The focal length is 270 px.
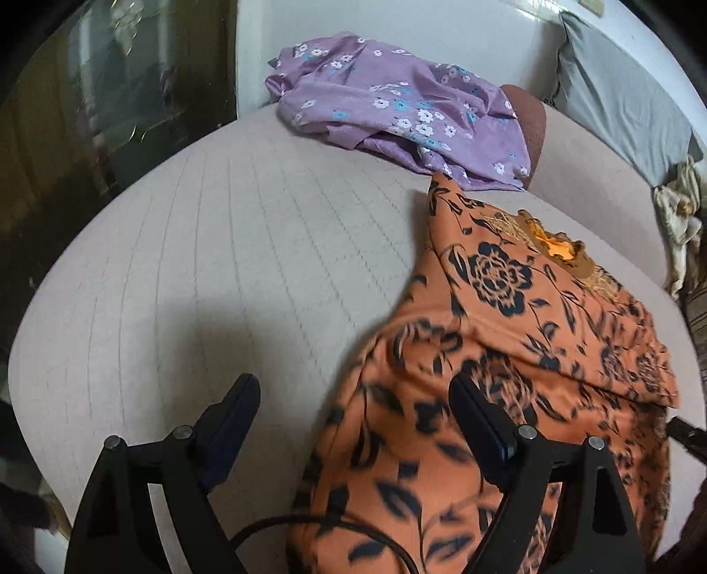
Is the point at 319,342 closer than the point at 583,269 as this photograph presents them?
Yes

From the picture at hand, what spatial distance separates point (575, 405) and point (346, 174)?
1.165 feet

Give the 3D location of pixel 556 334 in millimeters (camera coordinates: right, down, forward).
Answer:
(178, 27, 186)

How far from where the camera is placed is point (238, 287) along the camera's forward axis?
0.190 metres

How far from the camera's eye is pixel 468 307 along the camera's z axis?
0.600ft

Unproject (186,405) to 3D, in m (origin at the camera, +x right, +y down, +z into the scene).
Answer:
(-0.100, 0.061, 0.133)

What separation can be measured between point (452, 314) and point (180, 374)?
0.185 metres

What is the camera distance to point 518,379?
167 millimetres

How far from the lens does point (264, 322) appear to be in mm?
176

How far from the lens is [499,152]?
393mm

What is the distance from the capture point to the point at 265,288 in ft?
0.633

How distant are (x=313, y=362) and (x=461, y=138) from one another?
0.396m

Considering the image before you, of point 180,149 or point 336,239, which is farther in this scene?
point 180,149

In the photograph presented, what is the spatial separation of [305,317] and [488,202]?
323 mm

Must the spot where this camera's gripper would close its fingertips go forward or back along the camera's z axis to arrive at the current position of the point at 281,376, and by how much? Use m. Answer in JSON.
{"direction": "forward", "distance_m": 0.025}

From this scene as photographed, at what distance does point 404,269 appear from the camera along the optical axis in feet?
0.741

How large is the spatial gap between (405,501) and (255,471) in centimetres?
8.1

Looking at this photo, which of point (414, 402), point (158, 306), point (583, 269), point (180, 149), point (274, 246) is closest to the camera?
point (414, 402)

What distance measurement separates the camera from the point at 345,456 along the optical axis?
0.121 m

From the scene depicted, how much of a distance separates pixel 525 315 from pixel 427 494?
162mm

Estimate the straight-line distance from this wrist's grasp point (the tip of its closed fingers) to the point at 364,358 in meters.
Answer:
0.023

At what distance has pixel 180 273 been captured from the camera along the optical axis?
0.624ft

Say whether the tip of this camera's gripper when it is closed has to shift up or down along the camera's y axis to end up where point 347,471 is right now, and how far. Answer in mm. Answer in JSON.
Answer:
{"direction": "down", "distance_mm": 50}

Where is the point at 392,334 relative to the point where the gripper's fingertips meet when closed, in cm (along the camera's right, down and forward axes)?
(2.4, -1.7, 2.7)

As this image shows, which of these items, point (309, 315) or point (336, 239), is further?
point (336, 239)

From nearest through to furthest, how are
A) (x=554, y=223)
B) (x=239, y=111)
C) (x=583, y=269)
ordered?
(x=583, y=269)
(x=554, y=223)
(x=239, y=111)

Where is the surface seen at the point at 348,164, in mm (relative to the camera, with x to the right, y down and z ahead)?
(-6, -190, 335)
